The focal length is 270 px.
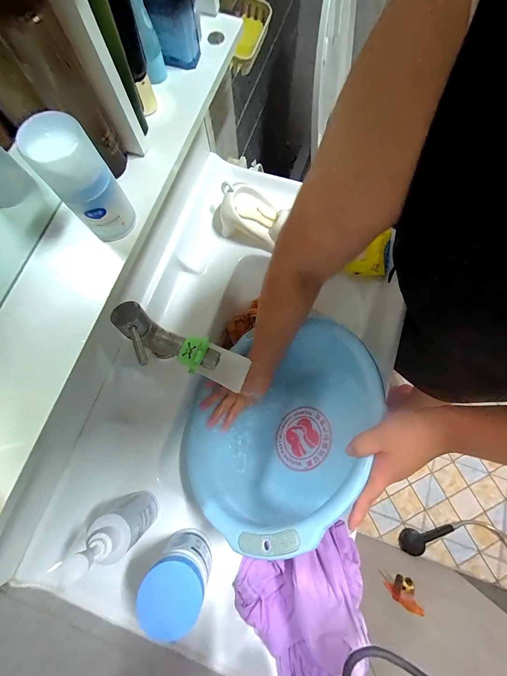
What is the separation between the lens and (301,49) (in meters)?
0.94

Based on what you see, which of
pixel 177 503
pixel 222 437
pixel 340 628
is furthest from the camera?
pixel 222 437

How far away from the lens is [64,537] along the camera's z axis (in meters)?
0.42

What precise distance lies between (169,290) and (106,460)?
32.4 centimetres

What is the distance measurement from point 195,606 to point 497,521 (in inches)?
54.28

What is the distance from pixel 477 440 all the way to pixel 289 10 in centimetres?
117.9

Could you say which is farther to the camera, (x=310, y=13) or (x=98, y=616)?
(x=310, y=13)

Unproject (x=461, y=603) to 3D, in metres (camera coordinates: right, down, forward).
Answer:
(0.626, 0.801, 0.822)

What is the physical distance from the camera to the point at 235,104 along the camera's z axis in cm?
63.3

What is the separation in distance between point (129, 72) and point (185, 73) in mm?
87

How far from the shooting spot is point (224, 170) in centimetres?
54.1

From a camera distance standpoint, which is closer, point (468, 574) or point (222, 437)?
point (222, 437)

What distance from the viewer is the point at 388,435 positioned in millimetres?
290

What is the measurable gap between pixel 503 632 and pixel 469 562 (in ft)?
1.31

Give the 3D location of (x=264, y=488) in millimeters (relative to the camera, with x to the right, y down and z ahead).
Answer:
(19, 269, 489)

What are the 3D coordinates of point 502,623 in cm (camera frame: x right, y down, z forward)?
(70.1, 80.6, 76.8)

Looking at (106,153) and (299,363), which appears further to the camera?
(299,363)

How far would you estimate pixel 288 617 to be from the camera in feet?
1.33

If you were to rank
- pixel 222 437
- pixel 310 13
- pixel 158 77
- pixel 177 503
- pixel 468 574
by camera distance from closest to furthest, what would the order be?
pixel 158 77, pixel 177 503, pixel 222 437, pixel 310 13, pixel 468 574

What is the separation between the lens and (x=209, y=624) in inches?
15.77

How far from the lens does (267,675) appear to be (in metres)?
0.38

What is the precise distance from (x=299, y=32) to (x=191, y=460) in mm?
1317

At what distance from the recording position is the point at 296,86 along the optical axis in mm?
1036
